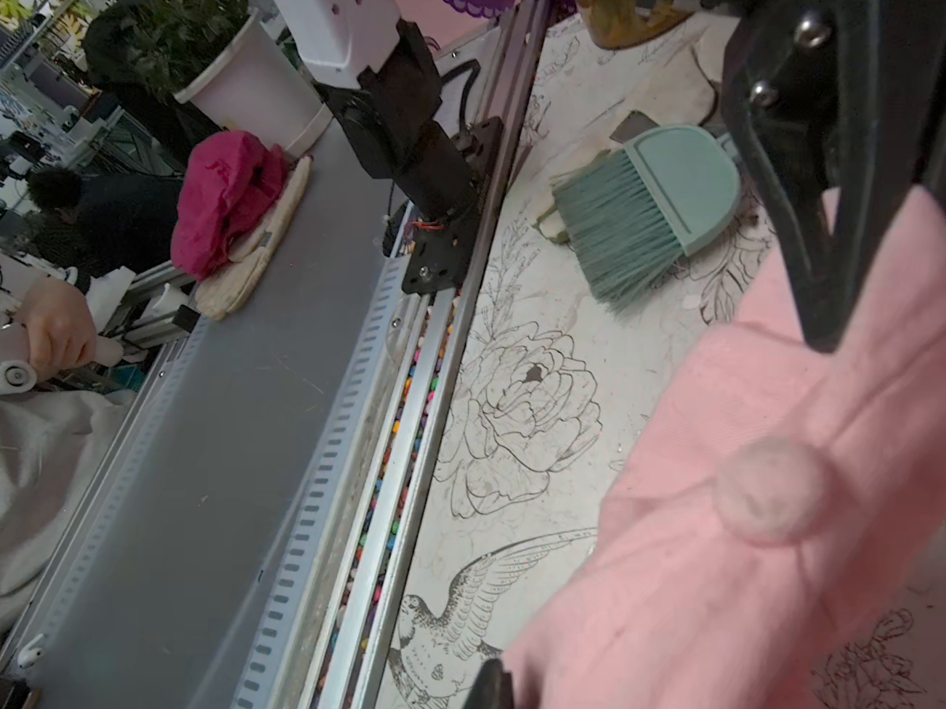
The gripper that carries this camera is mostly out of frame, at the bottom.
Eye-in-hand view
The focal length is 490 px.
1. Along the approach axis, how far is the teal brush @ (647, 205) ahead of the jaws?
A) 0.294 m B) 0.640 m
A)
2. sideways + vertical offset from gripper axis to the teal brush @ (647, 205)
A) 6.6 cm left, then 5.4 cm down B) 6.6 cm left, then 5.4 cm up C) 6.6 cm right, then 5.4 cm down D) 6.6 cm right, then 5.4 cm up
D)
